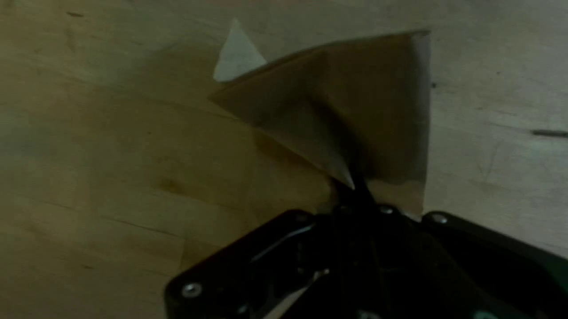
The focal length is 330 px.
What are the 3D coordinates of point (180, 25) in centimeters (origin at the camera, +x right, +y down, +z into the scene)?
(-5.5, -7.1, 17.2)

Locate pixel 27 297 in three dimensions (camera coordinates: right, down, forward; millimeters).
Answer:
(-149, 79, 189)

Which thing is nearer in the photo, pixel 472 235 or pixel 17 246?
pixel 472 235

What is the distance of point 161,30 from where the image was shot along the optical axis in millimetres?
173

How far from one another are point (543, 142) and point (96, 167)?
0.239m

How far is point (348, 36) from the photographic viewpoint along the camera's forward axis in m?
0.169

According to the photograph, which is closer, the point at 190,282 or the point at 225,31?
the point at 190,282

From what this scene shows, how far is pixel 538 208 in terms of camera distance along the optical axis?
0.562 feet

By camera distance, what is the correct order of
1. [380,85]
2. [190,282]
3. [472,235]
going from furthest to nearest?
[380,85] > [472,235] > [190,282]

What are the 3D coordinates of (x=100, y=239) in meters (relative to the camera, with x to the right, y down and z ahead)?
(-0.105, 0.044, 0.184)

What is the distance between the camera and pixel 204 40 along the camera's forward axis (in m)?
0.172

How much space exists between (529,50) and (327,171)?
12.0 cm

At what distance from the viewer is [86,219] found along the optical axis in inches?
7.22

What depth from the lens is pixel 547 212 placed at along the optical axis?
0.171m

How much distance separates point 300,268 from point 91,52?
157mm

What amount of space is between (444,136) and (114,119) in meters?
0.177

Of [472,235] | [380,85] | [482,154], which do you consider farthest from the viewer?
[482,154]

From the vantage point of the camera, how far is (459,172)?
17.1 cm

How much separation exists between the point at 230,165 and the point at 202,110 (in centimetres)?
3.3

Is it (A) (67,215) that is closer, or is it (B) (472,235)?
(B) (472,235)

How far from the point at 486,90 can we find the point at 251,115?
121 millimetres

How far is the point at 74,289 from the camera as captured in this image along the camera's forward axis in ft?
0.614

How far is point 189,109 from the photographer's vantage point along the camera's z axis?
17.6cm
